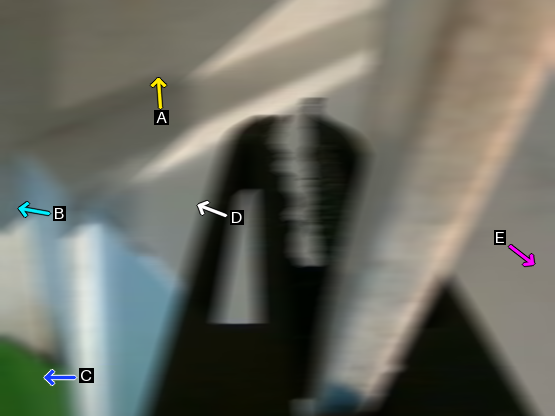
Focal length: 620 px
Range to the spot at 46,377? The spot at 46,377 sits about 412 mm away.
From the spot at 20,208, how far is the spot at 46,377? My estimate is 148 mm.
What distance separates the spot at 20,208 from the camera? About 319 mm.
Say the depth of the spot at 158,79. Roughly 338 mm from the viewpoint.
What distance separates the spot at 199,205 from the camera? Roughly 308 mm.
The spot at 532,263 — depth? I'd estimate 328 mm.
